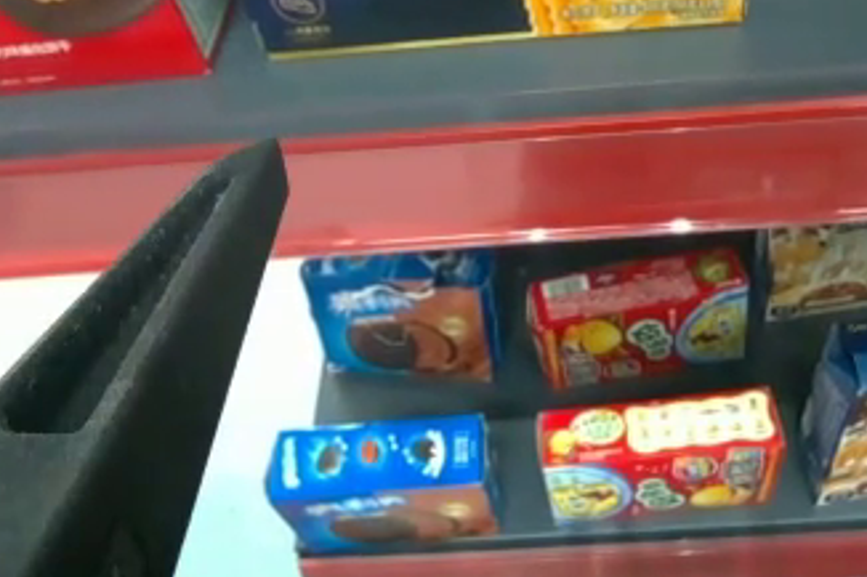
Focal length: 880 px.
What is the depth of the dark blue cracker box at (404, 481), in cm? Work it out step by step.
Real span ≈ 12.9 cm
Opposite edges: (270, 496), (487, 473)
Span in pixels = √((487 - 270)² + (496 - 473)²) = 218 px
Depth = focal length × real span / span in pixels = 880 × 12.9 / 218 = 52.1 cm
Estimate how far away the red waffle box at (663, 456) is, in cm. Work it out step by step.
Real span ≈ 13.9 cm
Opposite edges: (544, 470), (782, 443)
Span in pixels = √((782 - 544)² + (470 - 443)²) = 240 px
Depth = focal length × real span / span in pixels = 880 × 13.9 / 240 = 51.0 cm
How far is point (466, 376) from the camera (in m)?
0.600
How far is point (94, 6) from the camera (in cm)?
25.8
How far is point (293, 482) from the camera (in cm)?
51.9
